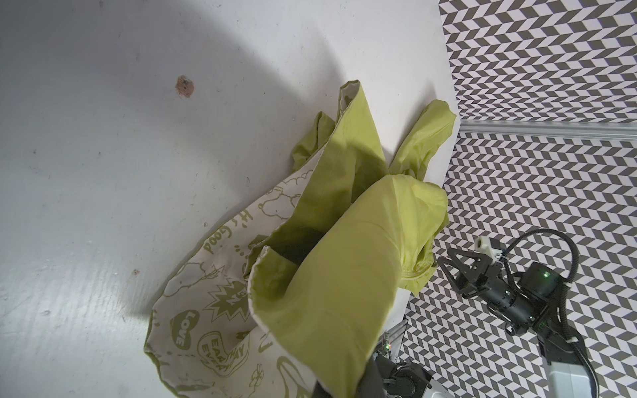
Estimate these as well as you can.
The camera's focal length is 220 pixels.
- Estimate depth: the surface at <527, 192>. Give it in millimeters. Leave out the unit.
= 684
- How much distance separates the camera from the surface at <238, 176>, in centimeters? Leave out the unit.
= 20.1
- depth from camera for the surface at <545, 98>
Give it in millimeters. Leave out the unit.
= 583
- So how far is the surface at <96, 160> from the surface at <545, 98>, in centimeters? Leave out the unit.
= 85.6
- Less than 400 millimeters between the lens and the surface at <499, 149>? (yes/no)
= No
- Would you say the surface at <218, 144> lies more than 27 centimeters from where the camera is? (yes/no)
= No
